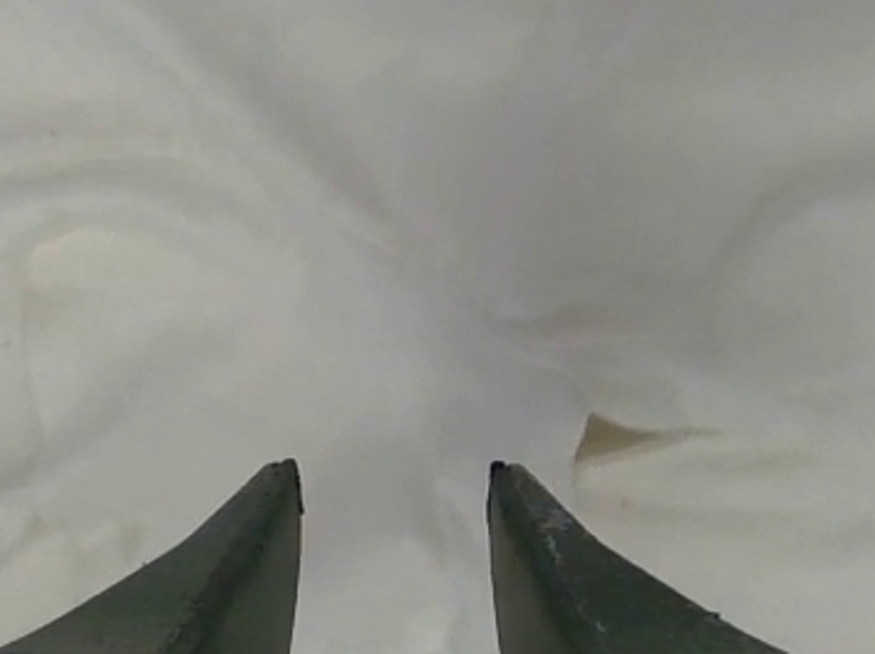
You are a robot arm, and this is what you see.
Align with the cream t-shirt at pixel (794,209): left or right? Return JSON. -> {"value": "right"}
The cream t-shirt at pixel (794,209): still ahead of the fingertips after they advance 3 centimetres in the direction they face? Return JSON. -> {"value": true}
